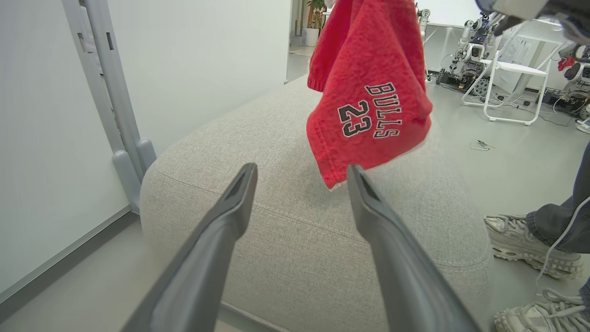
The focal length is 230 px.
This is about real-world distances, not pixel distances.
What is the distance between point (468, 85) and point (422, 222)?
10.436ft

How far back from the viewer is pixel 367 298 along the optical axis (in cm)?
28.2

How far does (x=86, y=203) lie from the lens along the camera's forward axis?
54.5 centimetres

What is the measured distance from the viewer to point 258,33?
973mm

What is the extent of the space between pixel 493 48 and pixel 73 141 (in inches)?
142.05

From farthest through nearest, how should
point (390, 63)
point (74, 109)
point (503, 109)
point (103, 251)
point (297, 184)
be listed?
1. point (503, 109)
2. point (103, 251)
3. point (74, 109)
4. point (297, 184)
5. point (390, 63)

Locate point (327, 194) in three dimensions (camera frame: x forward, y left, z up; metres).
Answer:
(0.320, -0.045, -0.027)

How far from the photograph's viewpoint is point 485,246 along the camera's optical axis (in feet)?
0.911

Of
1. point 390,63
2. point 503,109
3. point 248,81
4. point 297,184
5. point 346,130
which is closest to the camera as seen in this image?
point 390,63

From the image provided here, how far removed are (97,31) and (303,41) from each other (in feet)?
13.605

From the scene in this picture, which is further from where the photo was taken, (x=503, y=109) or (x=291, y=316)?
(x=503, y=109)

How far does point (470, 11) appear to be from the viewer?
2441 mm

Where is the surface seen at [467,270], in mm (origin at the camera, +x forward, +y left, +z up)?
(256, -202, -112)

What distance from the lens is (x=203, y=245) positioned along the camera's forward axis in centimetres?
7.1

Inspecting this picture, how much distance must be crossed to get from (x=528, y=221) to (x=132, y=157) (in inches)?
45.17

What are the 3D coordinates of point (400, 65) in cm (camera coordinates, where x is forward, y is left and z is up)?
(20.4, -9.7, 10.2)

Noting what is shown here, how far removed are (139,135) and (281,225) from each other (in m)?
0.565

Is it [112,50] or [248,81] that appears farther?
[248,81]

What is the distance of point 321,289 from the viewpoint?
30.0cm

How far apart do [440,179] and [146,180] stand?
19.99 inches

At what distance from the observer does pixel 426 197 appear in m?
0.332

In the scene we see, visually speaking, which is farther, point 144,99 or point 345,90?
point 144,99

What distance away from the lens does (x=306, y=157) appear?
38.3 centimetres
